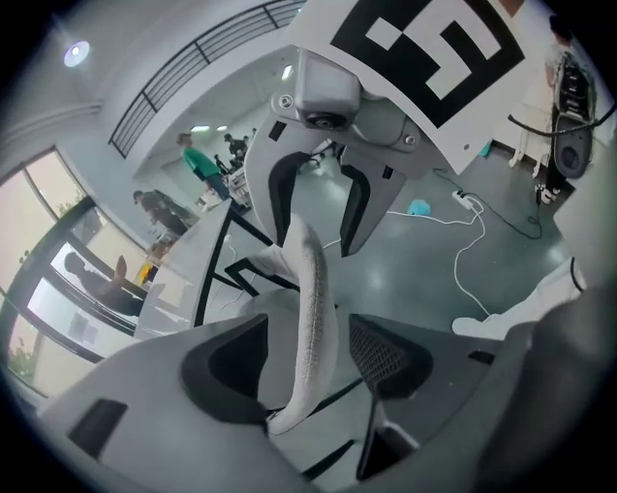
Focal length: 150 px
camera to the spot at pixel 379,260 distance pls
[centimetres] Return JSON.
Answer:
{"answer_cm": 90.6}
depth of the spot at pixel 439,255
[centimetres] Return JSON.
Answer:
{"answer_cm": 72.1}
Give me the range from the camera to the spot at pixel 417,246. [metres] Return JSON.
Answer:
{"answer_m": 0.821}
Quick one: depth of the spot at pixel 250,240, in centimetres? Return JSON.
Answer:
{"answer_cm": 185.3}
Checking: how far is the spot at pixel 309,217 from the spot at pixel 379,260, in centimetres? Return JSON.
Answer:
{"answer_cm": 91.0}
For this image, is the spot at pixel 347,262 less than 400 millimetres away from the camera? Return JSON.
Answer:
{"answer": false}
